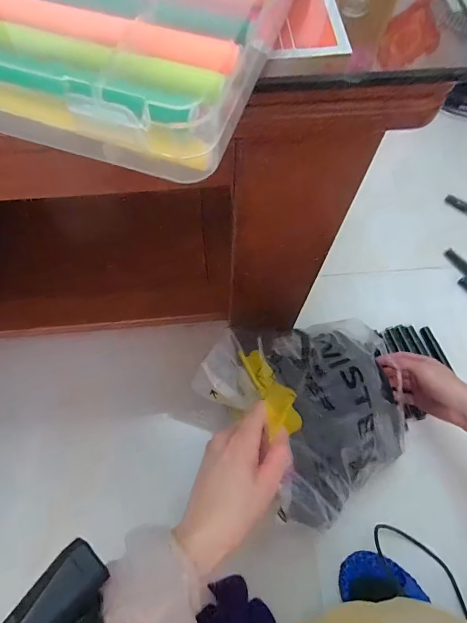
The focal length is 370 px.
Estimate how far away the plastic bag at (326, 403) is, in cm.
44.8
